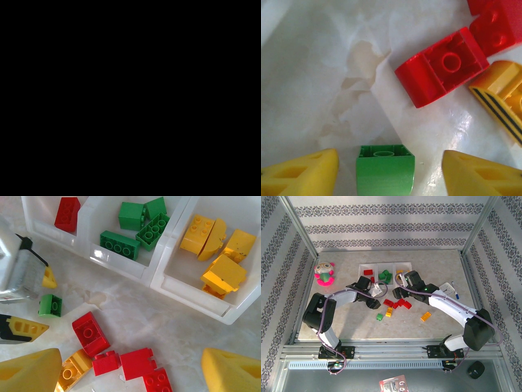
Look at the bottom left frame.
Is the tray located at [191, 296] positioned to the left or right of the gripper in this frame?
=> Looks like right.
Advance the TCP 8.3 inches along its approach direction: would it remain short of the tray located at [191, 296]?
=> no
